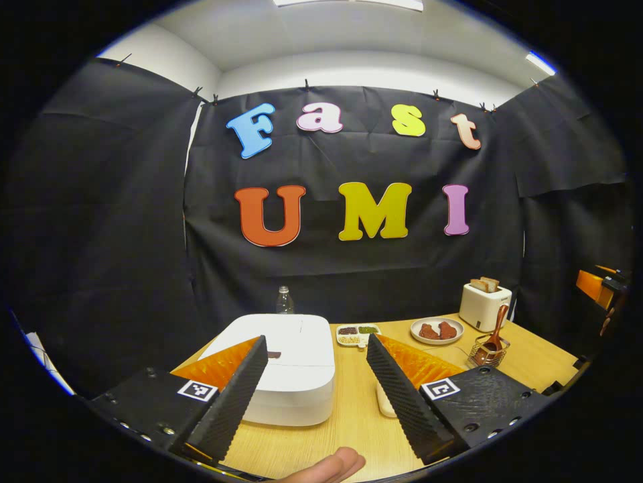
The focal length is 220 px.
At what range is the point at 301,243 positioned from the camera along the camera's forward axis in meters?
0.92

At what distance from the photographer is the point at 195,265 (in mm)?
900

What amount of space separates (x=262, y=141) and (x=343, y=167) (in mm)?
420

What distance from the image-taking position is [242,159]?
0.90m

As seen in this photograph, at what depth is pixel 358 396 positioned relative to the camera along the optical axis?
0.35 metres

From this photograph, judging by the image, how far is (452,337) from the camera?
52.6cm

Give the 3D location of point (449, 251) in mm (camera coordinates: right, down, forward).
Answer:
(613, 51, 900)

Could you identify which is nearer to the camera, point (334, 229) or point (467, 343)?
point (467, 343)

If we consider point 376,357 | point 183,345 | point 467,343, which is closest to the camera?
point 376,357

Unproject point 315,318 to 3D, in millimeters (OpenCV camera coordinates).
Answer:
(-15, 201, 461)

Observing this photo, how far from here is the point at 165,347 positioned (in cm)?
65.5

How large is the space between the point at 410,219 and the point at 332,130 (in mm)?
596

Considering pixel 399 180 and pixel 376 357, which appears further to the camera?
pixel 399 180

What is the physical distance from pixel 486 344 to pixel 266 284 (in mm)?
868

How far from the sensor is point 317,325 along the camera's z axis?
0.42 metres

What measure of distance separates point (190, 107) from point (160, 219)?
2.323ft

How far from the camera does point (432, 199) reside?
35.39 inches
